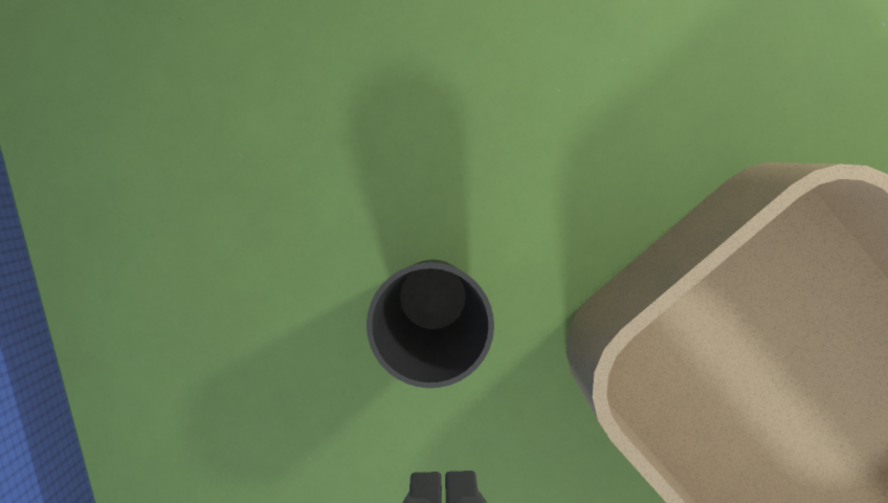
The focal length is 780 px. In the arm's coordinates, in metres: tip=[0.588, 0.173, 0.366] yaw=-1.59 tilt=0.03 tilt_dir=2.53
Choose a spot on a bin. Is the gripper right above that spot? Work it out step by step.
Bin: pixel (752, 343)
Going straight down, the gripper lands at: (444, 267)
Offset right in the image: about 0.194 m
Offset up in the image: about -0.054 m
Image right, in the arm's axes = (cos(yaw), sin(yaw)) = (cos(-1.59), sin(-1.59)) = (-0.019, -1.000)
Image up, in the arm's axes = (-sin(yaw), cos(yaw)) = (1.000, -0.019)
Move = offset right * image right + offset up * image up = 0.194 * (-0.019, -1.000) + (-0.054) * (1.000, -0.019) = (-0.058, -0.193) m
Target = tip + move = (0.588, 0.173) + (-0.058, -0.193) = (0.530, -0.020) m
Length of the move = sqrt((-0.058)^2 + (-0.193)^2) = 0.202 m
Lined up (within 0.02 m)? 0.202 >= 0.02, so no
